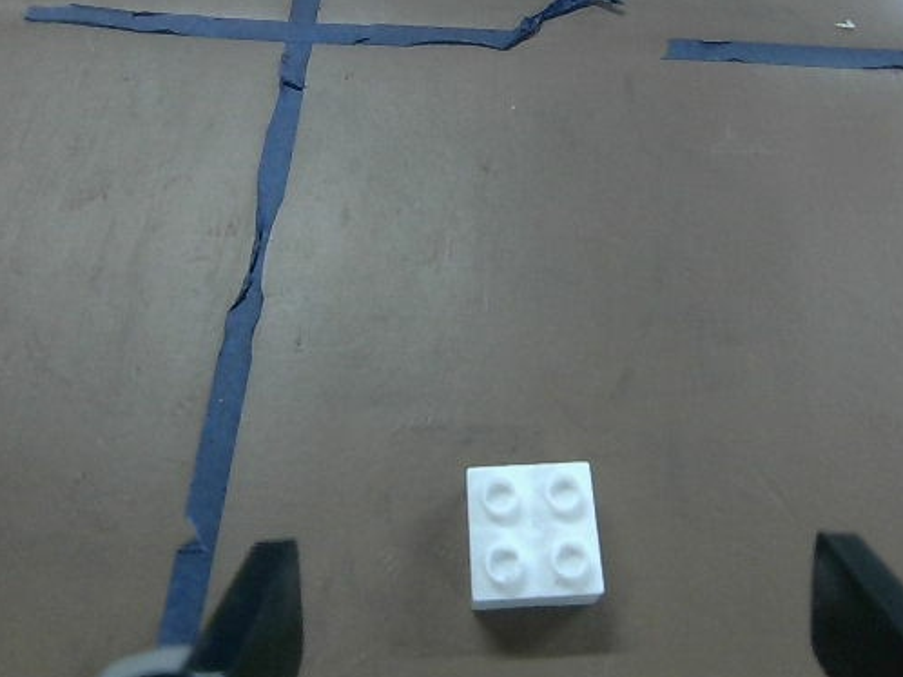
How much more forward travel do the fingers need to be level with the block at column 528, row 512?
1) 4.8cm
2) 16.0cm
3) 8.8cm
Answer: 1) 4.8cm
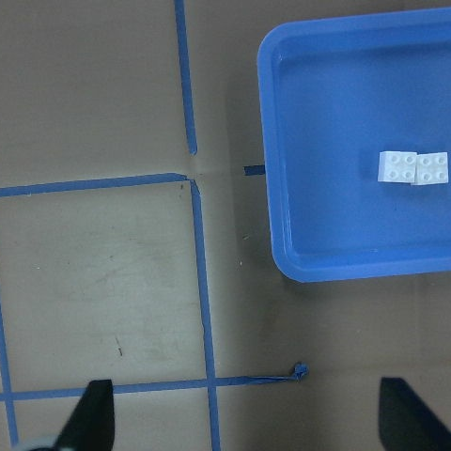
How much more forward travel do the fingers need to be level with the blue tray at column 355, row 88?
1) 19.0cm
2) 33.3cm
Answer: 2) 33.3cm
